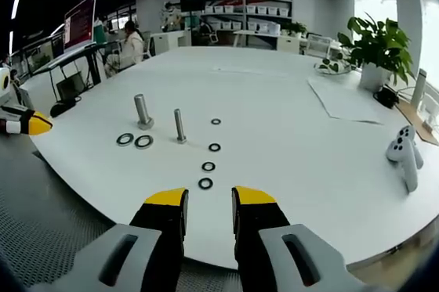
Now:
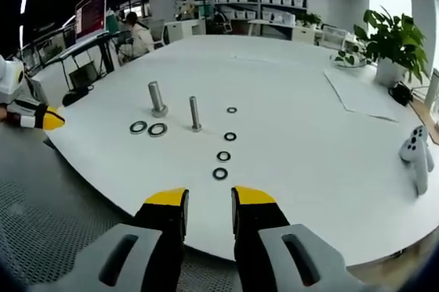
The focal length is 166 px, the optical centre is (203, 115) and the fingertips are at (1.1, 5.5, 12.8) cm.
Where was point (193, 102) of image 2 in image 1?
[177, 114]
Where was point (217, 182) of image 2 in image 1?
[203, 192]
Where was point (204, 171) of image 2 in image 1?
[190, 182]
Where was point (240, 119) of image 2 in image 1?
[224, 130]
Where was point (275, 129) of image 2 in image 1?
[259, 138]
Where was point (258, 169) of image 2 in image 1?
[243, 178]
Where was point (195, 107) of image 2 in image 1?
[180, 119]
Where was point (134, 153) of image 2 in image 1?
[121, 165]
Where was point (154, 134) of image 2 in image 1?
[140, 146]
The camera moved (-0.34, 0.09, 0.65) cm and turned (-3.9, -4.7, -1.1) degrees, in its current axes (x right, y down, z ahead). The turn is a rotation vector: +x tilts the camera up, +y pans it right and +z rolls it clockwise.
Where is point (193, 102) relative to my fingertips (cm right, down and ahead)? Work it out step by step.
Match in image 1: (177, 114)
Lens distortion: small
Without the rotation = (177, 114) rotated by (3.9, 4.7, 1.1) degrees = (191, 102)
Parallax in x = 191 − 193 = -2 px, too small to triangulate
Depth by eye ≈ 24.6 cm
Right of the camera = (x − centre x) × depth / focal length = (193 − 203) × 24.6 / 166 = -1.5 cm
Down from the camera = (y − centre y) × depth / focal length = (102 − 115) × 24.6 / 166 = -1.9 cm
Offset = (right, down, depth) − fingertips = (-1.5, -1.9, 24.6) − (1.1, 5.5, 12.8) = (-2.6, -7.4, 11.8) cm
Would the fingertips close on that exact spot? no
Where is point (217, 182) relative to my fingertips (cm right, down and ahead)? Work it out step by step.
Match in image 1: (203, 192)
Lens distortion: small
Without the rotation = (203, 192) rotated by (3.9, 4.7, 1.1) degrees = (215, 179)
Parallax in y = 179 − 182 = -3 px, too small to triangulate
Depth by eye ≈ 19.2 cm
Right of the camera ≈ 1.7 cm
Down from the camera ≈ 8.3 cm
Offset = (right, down, depth) − fingertips = (1.7, 8.3, 19.2) − (1.1, 5.5, 12.8) = (0.6, 2.8, 6.4) cm
Would the fingertips close on that exact spot? no
